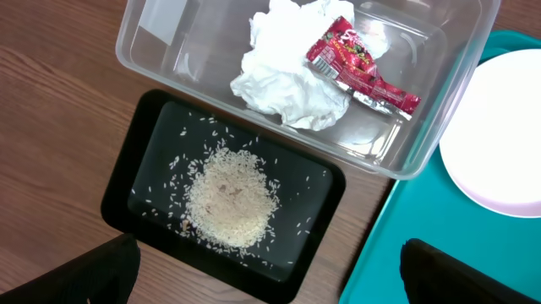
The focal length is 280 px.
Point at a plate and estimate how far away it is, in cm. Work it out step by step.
Location: (491, 139)
Edges: (490, 60), (490, 209)
Size in pixels = 209 − 60 = 149 px
Actual size ≈ 17.2 cm
Distance from the camera = focal length × actual size / size in pixels = 280 × 17.2 / 149 = 32.3 cm
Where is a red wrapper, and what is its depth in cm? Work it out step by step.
Location: (339, 55)
Edges: (323, 36), (405, 118)
Size in pixels = √((405 − 323)² + (118 − 36)²) = 116 px
Actual size ≈ 13.0 cm
Distance from the camera = focal length × actual size / size in pixels = 280 × 13.0 / 116 = 31.4 cm
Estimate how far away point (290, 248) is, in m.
0.36
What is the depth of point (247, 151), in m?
0.36
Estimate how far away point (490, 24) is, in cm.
22.8
